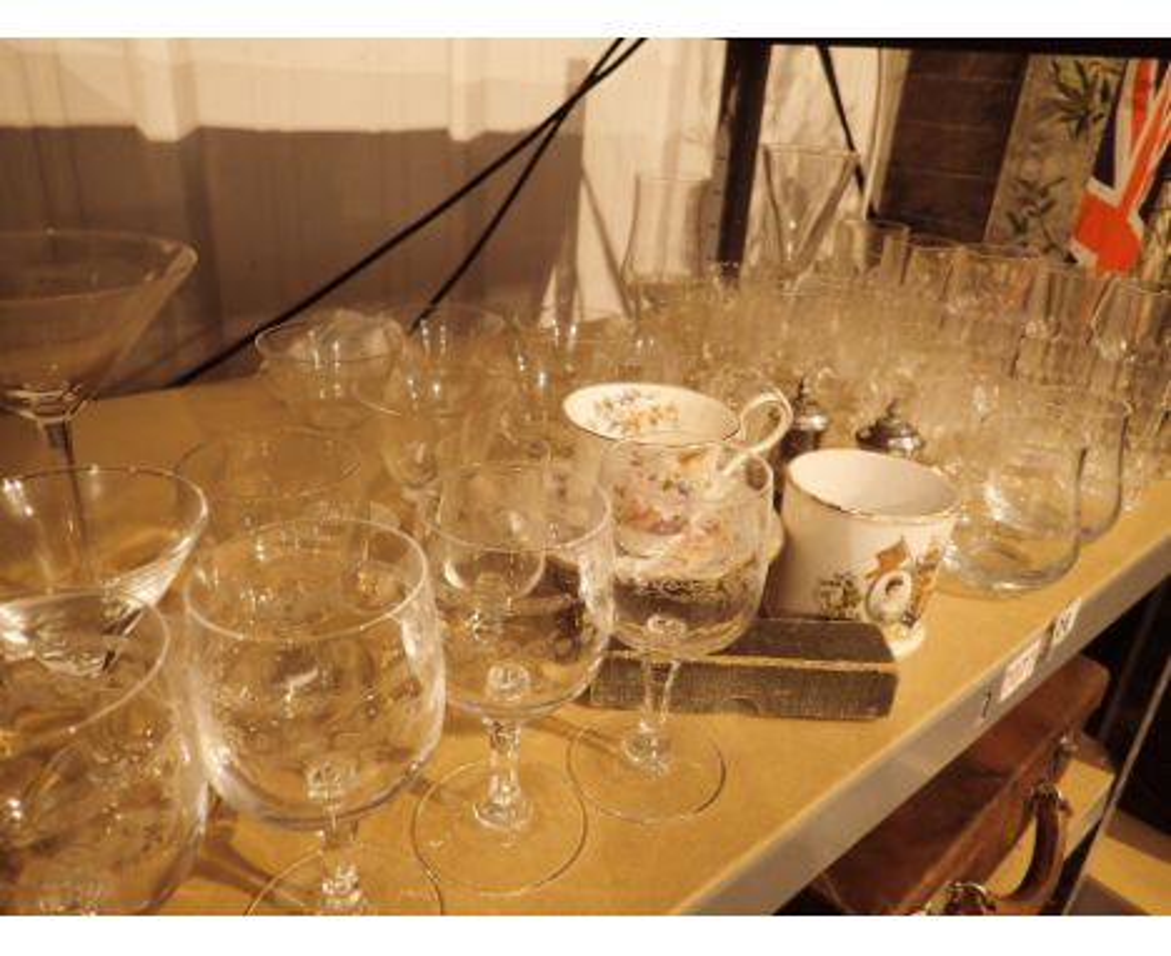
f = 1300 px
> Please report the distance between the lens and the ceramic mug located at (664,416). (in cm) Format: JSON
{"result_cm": 61.6}
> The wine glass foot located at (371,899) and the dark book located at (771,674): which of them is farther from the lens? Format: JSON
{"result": "dark book"}
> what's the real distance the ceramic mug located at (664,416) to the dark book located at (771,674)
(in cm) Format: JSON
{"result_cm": 15.0}
